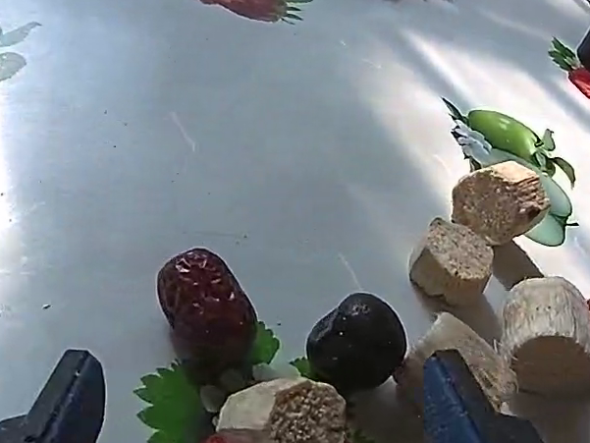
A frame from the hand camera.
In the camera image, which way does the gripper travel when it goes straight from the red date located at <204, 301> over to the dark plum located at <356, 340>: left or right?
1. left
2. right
2.
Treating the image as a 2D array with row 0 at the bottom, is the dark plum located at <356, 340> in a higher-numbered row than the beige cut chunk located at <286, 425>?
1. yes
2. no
1.
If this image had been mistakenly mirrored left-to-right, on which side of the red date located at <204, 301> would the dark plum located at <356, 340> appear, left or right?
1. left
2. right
1.
